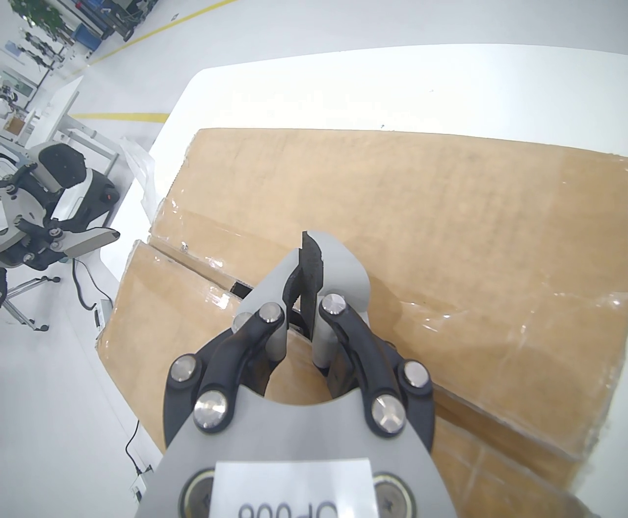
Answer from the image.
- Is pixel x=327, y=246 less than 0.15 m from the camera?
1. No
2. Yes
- 2. Yes
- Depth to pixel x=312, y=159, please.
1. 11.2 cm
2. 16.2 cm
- 2. 16.2 cm
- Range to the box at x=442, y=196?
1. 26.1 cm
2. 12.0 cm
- 2. 12.0 cm
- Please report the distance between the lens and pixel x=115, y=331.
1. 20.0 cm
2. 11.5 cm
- 1. 20.0 cm
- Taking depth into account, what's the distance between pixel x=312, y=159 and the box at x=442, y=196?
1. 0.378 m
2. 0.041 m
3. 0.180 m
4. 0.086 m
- 4. 0.086 m
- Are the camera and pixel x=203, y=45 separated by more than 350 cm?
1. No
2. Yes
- 1. No
